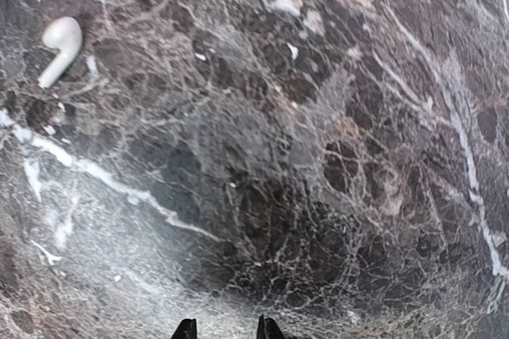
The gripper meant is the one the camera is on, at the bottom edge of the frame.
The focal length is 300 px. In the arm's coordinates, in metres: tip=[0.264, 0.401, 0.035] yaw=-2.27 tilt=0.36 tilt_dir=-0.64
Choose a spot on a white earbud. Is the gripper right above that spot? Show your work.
White earbud: pixel (63, 36)
Spot straight below the gripper: (228, 302)
Error right in the picture: about -0.065 m
Error up in the picture: about 0.110 m
Picture right, in the arm's axes = (cos(yaw), sin(yaw)) = (cos(-2.27), sin(-2.27)) = (-0.644, -0.765)
Picture up, in the arm's axes = (-sin(yaw), cos(yaw)) = (0.765, -0.644)
Move = error right * picture right + error up * picture up = -0.065 * (-0.644, -0.765) + 0.110 * (0.765, -0.644) = (0.126, -0.021) m
Target = tip + move = (0.264, 0.401) + (0.126, -0.021) = (0.390, 0.380) m
Distance to move = sqrt(0.126^2 + (-0.021)^2) = 0.128 m
Lined up (within 0.02 m)? 0.128 >= 0.02, so no
